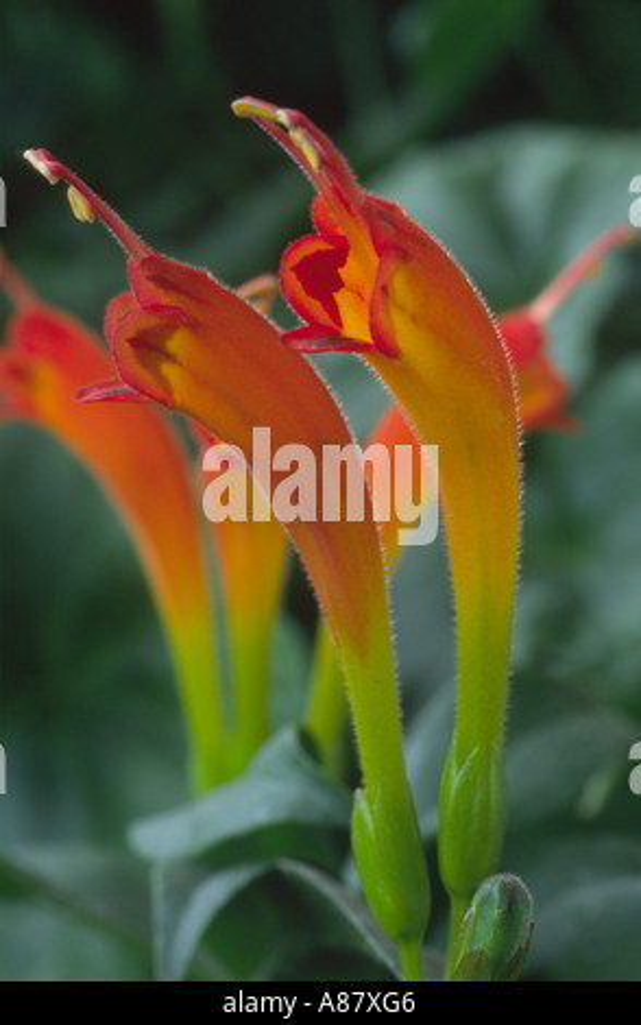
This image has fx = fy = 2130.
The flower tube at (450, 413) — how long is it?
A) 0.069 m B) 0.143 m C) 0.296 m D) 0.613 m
A
